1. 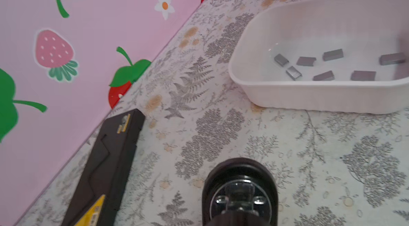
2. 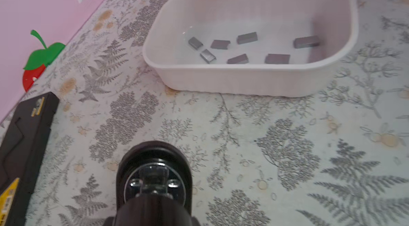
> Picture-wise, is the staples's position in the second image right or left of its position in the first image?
Left.
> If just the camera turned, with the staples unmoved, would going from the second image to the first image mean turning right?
No.
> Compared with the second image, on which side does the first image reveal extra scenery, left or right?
Left.
